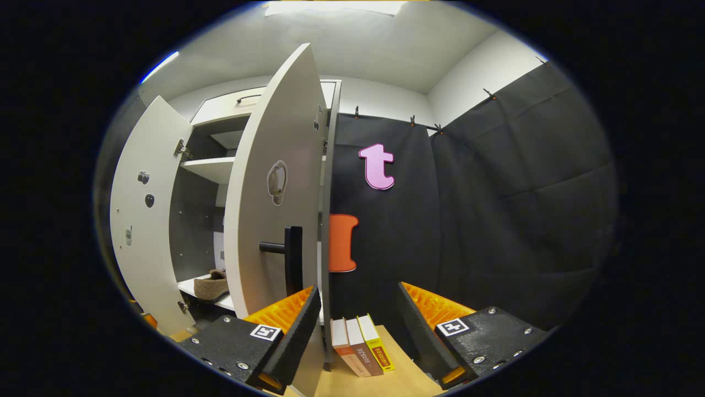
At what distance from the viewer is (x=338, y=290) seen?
0.73 meters

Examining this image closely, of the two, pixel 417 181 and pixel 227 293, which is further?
pixel 417 181

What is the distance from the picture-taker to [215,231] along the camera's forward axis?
58.3 cm

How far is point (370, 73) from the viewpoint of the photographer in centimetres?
150.0

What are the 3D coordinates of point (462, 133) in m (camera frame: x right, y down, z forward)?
(0.600, -0.434, 0.759)

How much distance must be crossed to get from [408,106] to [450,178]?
1211 mm

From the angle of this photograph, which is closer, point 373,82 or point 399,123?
point 399,123

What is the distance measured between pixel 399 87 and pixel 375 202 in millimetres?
1744

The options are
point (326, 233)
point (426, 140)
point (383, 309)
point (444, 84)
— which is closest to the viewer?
point (326, 233)

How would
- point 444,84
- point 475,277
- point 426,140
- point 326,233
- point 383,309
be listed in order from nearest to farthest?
point 326,233
point 475,277
point 383,309
point 426,140
point 444,84

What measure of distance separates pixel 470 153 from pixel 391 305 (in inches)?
37.56

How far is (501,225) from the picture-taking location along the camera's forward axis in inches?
20.94

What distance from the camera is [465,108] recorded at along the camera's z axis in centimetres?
107.3

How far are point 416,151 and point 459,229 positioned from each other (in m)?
0.53

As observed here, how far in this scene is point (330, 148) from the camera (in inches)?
14.05

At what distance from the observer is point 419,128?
0.98 metres

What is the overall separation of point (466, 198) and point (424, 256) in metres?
0.38

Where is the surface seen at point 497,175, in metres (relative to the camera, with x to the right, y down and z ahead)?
(0.623, -0.136, 0.563)

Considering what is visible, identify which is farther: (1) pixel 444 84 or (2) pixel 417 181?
(1) pixel 444 84

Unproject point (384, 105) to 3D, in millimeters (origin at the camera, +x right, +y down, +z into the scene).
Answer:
(298, -1080, 1462)

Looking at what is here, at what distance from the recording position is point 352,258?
2.496ft

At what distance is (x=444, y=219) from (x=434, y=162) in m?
0.39

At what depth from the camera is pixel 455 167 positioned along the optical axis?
816 mm
